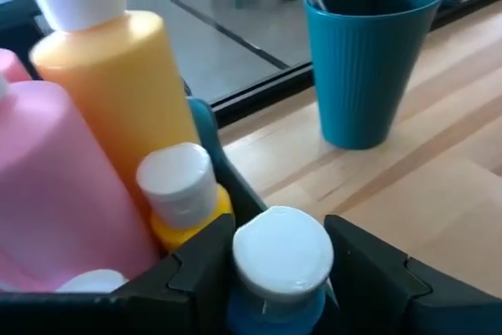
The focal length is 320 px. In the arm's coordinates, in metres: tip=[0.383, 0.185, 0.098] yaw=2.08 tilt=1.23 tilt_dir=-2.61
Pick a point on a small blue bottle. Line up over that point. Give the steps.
Small blue bottle: pixel (282, 248)
Going straight down, the gripper lands at: (277, 233)
Gap right in the picture ≈ 0.000 m
Gap up in the picture ≈ -0.018 m
Picture right, in the arm's axes = (cos(yaw), sin(yaw)) = (cos(2.08), sin(2.08)) = (-0.487, 0.873)
Picture up, in the arm's axes = (-sin(yaw), cos(yaw)) = (-0.873, -0.487)
Move = gap right × picture right + gap up × picture up = 0.000 × (-0.487, 0.873) + (-0.018) × (-0.873, -0.487) = (0.016, 0.009) m
Goal = tip + move = (0.383, 0.185) + (0.016, 0.009) = (0.399, 0.194) m
Distance to move = √(0.016² + 0.009²) = 0.018 m
Already lined up (within 0.02 m)? 0.018 < 0.02, so yes
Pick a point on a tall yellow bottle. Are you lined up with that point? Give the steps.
Tall yellow bottle: pixel (104, 55)
Going straight down, the gripper lands at: (277, 233)
Gap right in the picture ≈ -0.053 m
Gap up in the picture ≈ 0.028 m
Picture right, in the arm's axes = (cos(yaw), sin(yaw)) = (cos(2.08), sin(2.08)) = (-0.487, 0.873)
Picture up, in the arm's axes = (-sin(yaw), cos(yaw)) = (-0.873, -0.487)
Move = gap right × picture right + gap up × picture up = -0.053 × (-0.487, 0.873) + 0.028 × (-0.873, -0.487) = (0.001, -0.060) m
Goal = tip + move = (0.383, 0.185) + (0.001, -0.060) = (0.384, 0.125) m
Distance to move = √(0.001² + (-0.060)²) = 0.060 m
Lined up (within 0.02 m)? 0.060 ≥ 0.02, so no
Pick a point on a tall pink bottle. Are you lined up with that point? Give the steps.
Tall pink bottle: pixel (39, 224)
Going straight down, the gripper lands at: (277, 233)
Gap right in the picture ≈ -0.058 m
Gap up in the picture ≈ -0.022 m (measured in the arm's xy plane; from this camera angle, the point appears above the landing spot)
Picture right, in the arm's axes = (cos(yaw), sin(yaw)) = (cos(2.08), sin(2.08)) = (-0.487, 0.873)
Picture up, in the arm's axes = (-sin(yaw), cos(yaw)) = (-0.873, -0.487)
Move = gap right × picture right + gap up × picture up = -0.058 × (-0.487, 0.873) + (-0.022) × (-0.873, -0.487) = (0.047, -0.040) m
Goal = tip + move = (0.383, 0.185) + (0.047, -0.040) = (0.430, 0.145) m
Distance to move = √(0.047² + (-0.040)²) = 0.062 m
Lined up (within 0.02 m)? 0.062 ≥ 0.02, so no
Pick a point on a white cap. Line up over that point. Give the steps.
White cap: pixel (175, 180)
Going straight down, the gripper lands at: (277, 233)
Gap right in the picture ≈ -0.033 m
Gap up in the picture ≈ 0.008 m
Picture right, in the arm's axes = (cos(yaw), sin(yaw)) = (cos(2.08), sin(2.08)) = (-0.487, 0.873)
Picture up, in the arm's axes = (-sin(yaw), cos(yaw)) = (-0.873, -0.487)
Move = gap right × picture right + gap up × picture up = -0.033 × (-0.487, 0.873) + 0.008 × (-0.873, -0.487) = (0.009, -0.033) m
Goal = tip + move = (0.383, 0.185) + (0.009, -0.033) = (0.392, 0.152) m
Distance to move = √(0.009² + (-0.033)²) = 0.034 m
Already lined up (within 0.02 m)? 0.034 ≥ 0.02, so no
